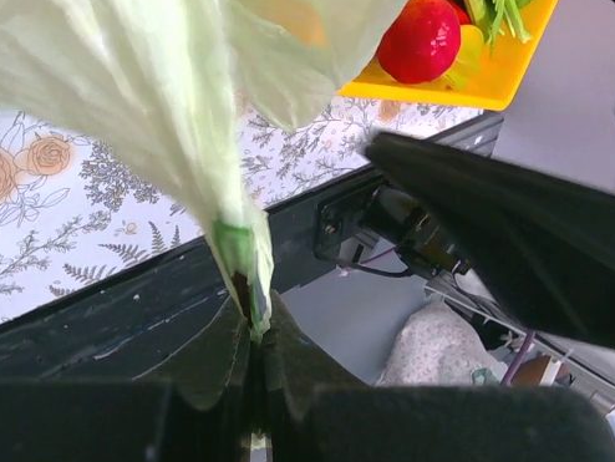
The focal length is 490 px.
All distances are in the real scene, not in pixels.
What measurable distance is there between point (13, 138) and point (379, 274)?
1.760ft

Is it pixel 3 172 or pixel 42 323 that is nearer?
pixel 3 172

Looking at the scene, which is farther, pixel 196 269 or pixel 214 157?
pixel 196 269

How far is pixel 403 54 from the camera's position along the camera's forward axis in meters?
0.42

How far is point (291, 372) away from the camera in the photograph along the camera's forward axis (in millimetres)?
81

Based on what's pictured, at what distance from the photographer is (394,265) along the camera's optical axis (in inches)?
29.76

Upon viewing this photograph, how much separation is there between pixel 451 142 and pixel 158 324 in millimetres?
469

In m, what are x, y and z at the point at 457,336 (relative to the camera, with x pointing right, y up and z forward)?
(0.270, -0.192, 0.907)

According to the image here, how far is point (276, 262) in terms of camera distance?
534 mm

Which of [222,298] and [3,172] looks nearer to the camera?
[3,172]

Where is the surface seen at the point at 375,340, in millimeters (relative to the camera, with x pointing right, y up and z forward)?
(118, -194, 874)

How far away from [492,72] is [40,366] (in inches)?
22.26

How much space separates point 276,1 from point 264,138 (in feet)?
0.63

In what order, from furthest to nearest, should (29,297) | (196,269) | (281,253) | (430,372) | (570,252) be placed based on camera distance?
1. (430,372)
2. (281,253)
3. (196,269)
4. (29,297)
5. (570,252)

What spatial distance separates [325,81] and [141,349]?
0.32m

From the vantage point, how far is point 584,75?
668mm

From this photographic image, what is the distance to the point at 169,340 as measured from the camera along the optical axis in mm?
466

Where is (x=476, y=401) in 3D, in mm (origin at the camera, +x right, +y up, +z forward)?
(11, -11, 34)

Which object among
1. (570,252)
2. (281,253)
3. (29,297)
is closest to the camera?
(570,252)

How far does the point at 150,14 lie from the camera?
0.345ft

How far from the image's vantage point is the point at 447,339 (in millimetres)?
900

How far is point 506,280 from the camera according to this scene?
0.486 feet

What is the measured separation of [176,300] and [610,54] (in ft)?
1.98
